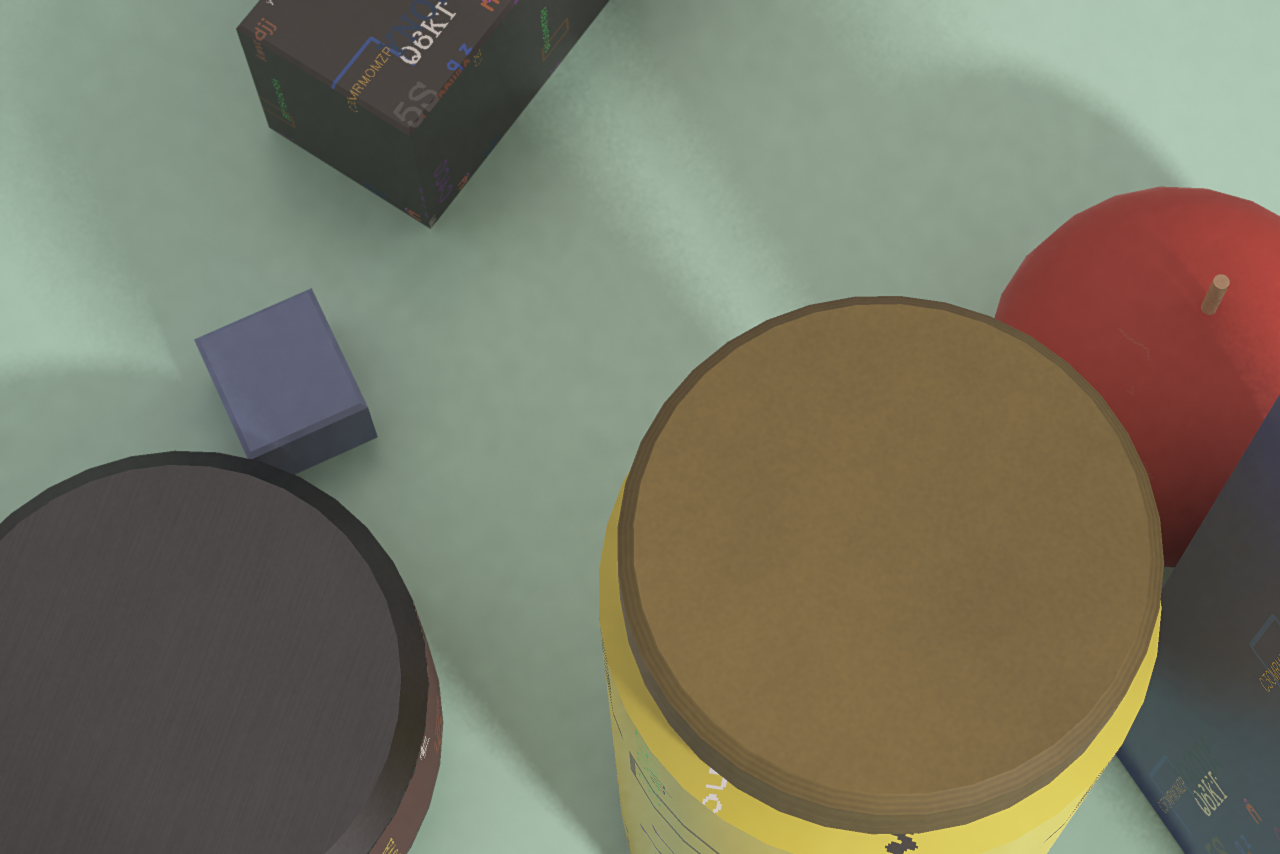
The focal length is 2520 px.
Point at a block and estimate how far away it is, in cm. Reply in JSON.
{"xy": [287, 385], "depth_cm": 44.5}
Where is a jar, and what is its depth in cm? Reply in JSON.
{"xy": [876, 591], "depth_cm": 29.8}
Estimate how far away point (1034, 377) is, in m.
0.308
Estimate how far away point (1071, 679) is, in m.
0.294
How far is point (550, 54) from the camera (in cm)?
47.7
